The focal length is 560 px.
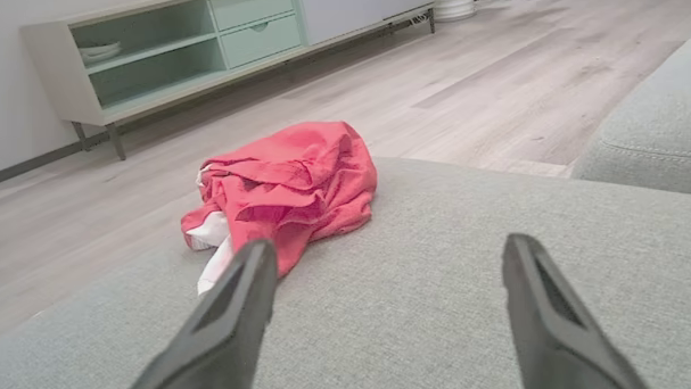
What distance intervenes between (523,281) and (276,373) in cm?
22.8

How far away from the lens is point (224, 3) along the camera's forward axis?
7.466 ft

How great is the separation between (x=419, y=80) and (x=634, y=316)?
2118 mm

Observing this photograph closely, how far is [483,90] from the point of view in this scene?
2.005 meters

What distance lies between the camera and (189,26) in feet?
7.592

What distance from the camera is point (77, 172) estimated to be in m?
2.073

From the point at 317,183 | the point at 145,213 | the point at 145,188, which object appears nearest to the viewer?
the point at 317,183

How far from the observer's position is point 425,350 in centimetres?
28.0

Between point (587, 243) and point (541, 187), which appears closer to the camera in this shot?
point (587, 243)

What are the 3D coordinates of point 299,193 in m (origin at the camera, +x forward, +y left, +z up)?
(0.431, 0.034, 0.000)

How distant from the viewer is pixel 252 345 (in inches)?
3.61

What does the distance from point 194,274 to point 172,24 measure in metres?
2.057

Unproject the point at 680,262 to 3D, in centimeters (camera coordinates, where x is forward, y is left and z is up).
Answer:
(30.0, -18.7, -3.8)

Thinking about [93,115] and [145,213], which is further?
[93,115]

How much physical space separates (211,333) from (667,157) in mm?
565

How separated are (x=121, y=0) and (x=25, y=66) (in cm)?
46.2

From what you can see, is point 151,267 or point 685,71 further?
point 685,71

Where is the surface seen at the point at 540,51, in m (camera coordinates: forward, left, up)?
(2.349, -0.826, 0.607)

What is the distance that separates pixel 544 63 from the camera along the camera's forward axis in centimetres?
216.1

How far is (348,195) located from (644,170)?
0.316 metres

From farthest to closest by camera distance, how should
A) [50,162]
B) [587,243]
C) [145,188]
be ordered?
[50,162], [145,188], [587,243]

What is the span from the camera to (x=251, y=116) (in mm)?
2304

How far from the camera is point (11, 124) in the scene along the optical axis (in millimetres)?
2148
